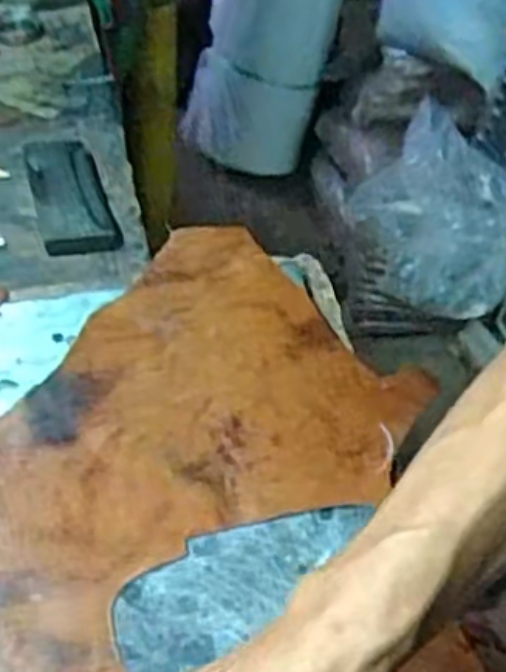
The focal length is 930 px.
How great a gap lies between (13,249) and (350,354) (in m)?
0.283

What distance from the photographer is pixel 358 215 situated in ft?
6.504

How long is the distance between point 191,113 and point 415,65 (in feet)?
1.903

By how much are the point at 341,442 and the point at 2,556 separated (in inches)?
7.51

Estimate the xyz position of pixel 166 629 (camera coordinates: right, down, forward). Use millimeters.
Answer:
(-42, 143, 452)

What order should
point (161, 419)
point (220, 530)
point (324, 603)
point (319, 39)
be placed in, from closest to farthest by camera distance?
point (324, 603) → point (220, 530) → point (161, 419) → point (319, 39)

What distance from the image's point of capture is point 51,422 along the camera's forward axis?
0.542m

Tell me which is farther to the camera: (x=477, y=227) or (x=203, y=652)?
(x=477, y=227)

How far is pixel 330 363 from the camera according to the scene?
57.0cm

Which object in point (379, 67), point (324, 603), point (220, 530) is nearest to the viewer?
point (324, 603)

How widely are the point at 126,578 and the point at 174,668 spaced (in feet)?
0.177

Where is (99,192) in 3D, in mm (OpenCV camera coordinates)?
(-123, -115, 761)

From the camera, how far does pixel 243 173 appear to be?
234.8 cm

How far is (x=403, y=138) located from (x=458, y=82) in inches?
6.43

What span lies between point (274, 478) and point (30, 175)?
385 mm

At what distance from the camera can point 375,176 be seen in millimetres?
1966

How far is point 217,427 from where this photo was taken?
536 millimetres

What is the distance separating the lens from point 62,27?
102.9 cm

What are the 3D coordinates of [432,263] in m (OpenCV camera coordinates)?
(0.335, -0.135, 1.731)

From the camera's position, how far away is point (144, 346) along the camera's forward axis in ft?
1.897

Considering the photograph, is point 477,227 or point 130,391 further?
point 477,227

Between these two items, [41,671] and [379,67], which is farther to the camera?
[379,67]

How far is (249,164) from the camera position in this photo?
2347 mm
